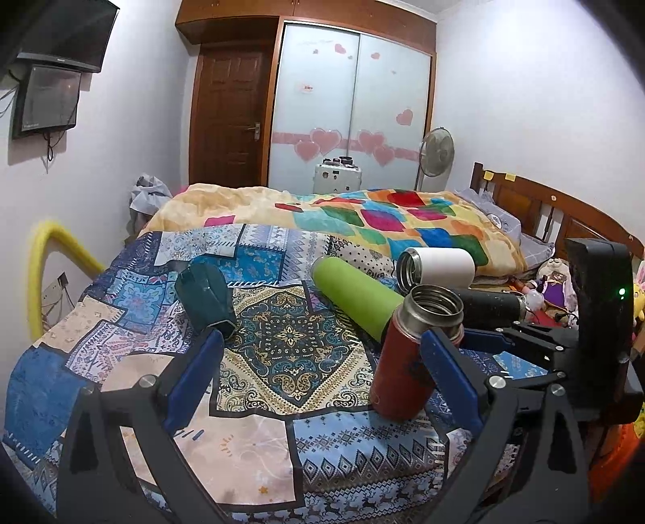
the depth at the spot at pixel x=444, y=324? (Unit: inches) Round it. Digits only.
6
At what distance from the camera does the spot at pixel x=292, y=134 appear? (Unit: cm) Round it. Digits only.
196
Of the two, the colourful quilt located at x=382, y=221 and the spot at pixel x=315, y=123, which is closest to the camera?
colourful quilt located at x=382, y=221
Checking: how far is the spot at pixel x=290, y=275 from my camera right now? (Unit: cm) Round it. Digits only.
58
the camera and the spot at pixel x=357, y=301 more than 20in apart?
no
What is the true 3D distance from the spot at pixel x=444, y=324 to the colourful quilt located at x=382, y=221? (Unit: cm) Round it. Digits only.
77
